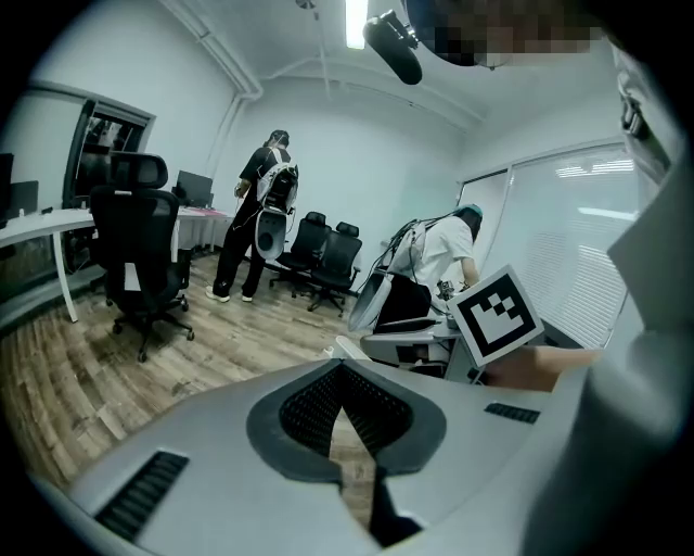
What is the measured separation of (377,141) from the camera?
206.5 centimetres

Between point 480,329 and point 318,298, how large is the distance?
2.31 m

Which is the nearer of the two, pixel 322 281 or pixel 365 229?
pixel 322 281

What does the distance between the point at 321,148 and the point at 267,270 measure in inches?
85.31

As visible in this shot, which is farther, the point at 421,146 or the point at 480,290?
the point at 421,146

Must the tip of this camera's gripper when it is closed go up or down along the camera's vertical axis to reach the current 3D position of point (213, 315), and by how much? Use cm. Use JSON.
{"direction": "down", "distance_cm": 28.4}

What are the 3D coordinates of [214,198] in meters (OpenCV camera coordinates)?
(-2.222, -1.372, 2.179)

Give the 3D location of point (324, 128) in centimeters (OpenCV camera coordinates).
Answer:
(-31.1, -235.0, 201.7)

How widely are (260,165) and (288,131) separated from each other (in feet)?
5.36

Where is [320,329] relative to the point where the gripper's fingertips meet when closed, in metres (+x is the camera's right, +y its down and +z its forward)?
(-0.266, 0.491, 1.578)

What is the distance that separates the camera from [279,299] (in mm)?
1943

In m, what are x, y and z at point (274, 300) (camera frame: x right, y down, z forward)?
(-0.851, 0.265, 1.896)

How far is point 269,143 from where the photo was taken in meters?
1.21

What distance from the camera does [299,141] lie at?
2076mm

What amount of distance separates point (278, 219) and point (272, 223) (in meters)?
0.06

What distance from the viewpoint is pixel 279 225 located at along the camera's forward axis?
144.2cm

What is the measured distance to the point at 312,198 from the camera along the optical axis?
2.34 meters

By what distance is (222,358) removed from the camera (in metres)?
0.92

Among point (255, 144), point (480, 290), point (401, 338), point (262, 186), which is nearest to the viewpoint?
point (480, 290)

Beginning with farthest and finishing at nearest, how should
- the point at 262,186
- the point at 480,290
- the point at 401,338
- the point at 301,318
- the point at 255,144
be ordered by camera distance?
the point at 255,144
the point at 301,318
the point at 262,186
the point at 401,338
the point at 480,290

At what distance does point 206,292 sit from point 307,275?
5.087 ft

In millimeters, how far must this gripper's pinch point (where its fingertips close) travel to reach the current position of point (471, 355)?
102

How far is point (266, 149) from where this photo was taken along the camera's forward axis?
1140 millimetres

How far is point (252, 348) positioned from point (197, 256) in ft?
7.05

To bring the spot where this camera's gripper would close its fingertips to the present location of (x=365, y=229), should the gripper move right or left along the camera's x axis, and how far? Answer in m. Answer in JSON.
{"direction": "right", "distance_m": 0.320}

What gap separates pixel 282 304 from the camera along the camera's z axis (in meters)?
1.86

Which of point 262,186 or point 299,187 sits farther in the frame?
point 299,187
